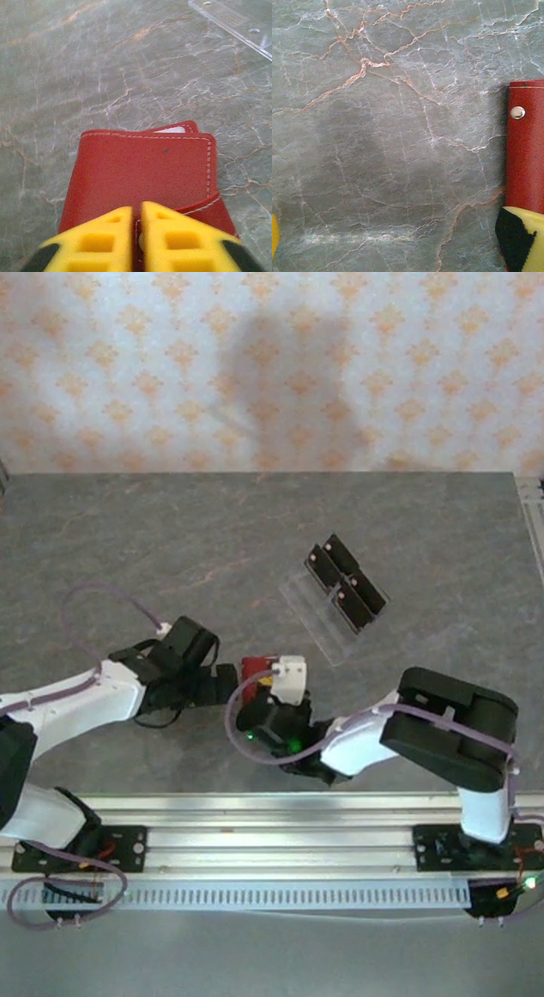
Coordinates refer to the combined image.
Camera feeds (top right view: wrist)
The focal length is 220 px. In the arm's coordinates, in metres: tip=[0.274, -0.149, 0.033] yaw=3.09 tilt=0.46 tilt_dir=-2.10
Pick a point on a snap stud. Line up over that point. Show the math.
Snap stud: at (516, 112)
Where the gripper would land: (377, 201)
Gap right in the image: about 0.072 m
Gap up in the image: about 0.046 m
Image right, in the arm's axes = (cos(yaw), sin(yaw)) = (cos(3.09), sin(3.09)) = (-0.999, 0.052)
Image up, in the arm's axes = (-sin(yaw), cos(yaw)) = (-0.052, -0.999)
Move = gap right * image right + gap up * image up = 0.072 * (-0.999, 0.052) + 0.046 * (-0.052, -0.999) = (-0.074, -0.042) m
Goal = tip + move = (0.274, -0.149) + (-0.074, -0.042) = (0.200, -0.191) m
Length of the move = sqrt((-0.074)^2 + (-0.042)^2) = 0.085 m
Lined up before moving (within 0.02 m)? 0.085 >= 0.02, so no
